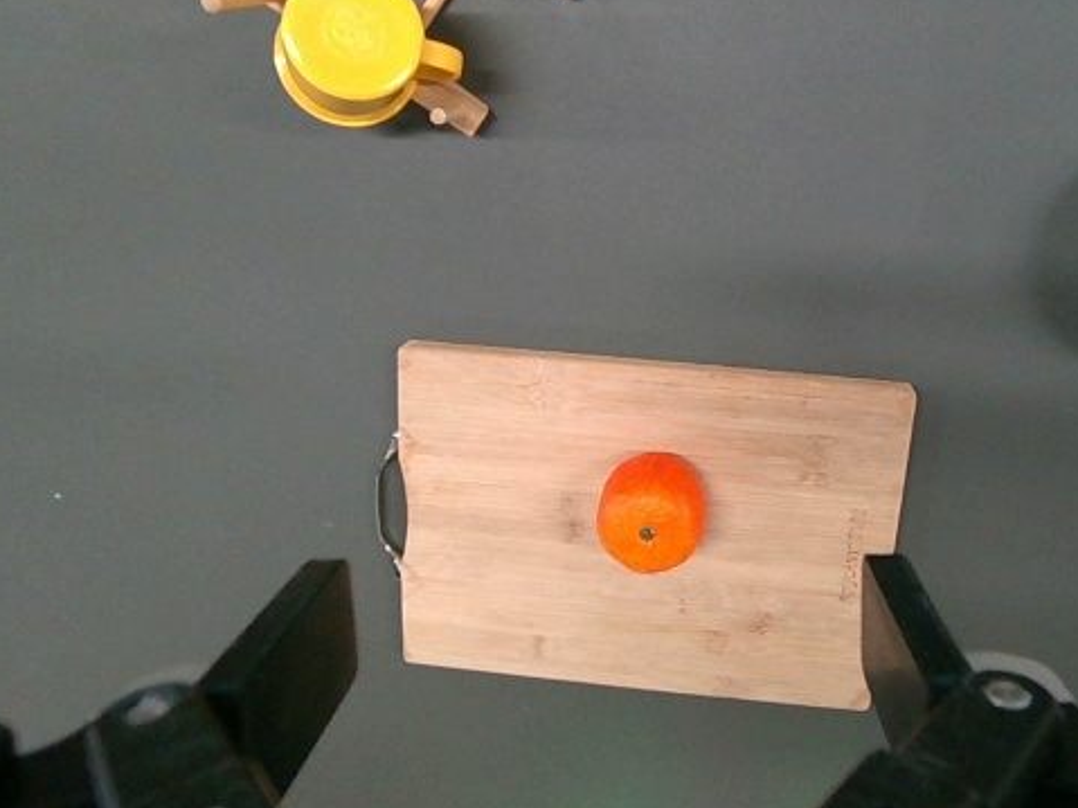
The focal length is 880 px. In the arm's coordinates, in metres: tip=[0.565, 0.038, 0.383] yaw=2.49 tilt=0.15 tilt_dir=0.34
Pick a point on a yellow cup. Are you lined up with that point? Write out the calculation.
Yellow cup: at (352, 48)
Where the gripper would land: (701, 249)
Error right in the image ≈ -0.164 m
Error up in the image ≈ 0.120 m
Image right, in the arm's axes = (cos(yaw), sin(yaw)) = (cos(2.49), sin(2.49)) = (-0.795, 0.606)
Image up, in the arm's axes = (-sin(yaw), cos(yaw)) = (-0.606, -0.795)
Move = error right · image right + error up · image up = -0.164 · (-0.795, 0.606) + 0.120 · (-0.606, -0.795) = (0.058, -0.195) m
Goal = tip + move = (0.565, 0.038) + (0.058, -0.195) = (0.623, -0.157) m
Distance to move = √(0.058² + (-0.195)²) = 0.203 m
Lined up (within 0.02 m)? 0.203 ≥ 0.02, so no
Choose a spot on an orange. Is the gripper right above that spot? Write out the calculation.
Orange: at (651, 500)
Where the gripper would land: (701, 249)
Error right in the image ≈ -0.028 m
Error up in the image ≈ -0.140 m
Image right, in the arm's axes = (cos(yaw), sin(yaw)) = (cos(2.49), sin(2.49)) = (-0.795, 0.606)
Image up, in the arm's axes = (-sin(yaw), cos(yaw)) = (-0.606, -0.795)
Move = error right · image right + error up · image up = -0.028 · (-0.795, 0.606) + (-0.140) · (-0.606, -0.795) = (0.107, 0.094) m
Goal = tip + move = (0.565, 0.038) + (0.107, 0.094) = (0.672, 0.132) m
Distance to move = √(0.107² + 0.094²) = 0.142 m
Lined up (within 0.02 m)? 0.142 ≥ 0.02, so no
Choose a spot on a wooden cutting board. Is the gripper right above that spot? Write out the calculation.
Wooden cutting board: at (511, 433)
Where the gripper would land: (701, 249)
Error right in the image ≈ -0.124 m
Error up in the image ≈ -0.119 m
Image right, in the arm's axes = (cos(yaw), sin(yaw)) = (cos(2.49), sin(2.49)) = (-0.795, 0.606)
Image up, in the arm's axes = (-sin(yaw), cos(yaw)) = (-0.606, -0.795)
Move = error right · image right + error up · image up = -0.124 · (-0.795, 0.606) + (-0.119) · (-0.606, -0.795) = (0.171, 0.019) m
Goal = tip + move = (0.565, 0.038) + (0.171, 0.019) = (0.736, 0.057) m
Distance to move = √(0.171² + 0.019²) = 0.172 m
Lined up (within 0.02 m)? 0.172 ≥ 0.02, so no
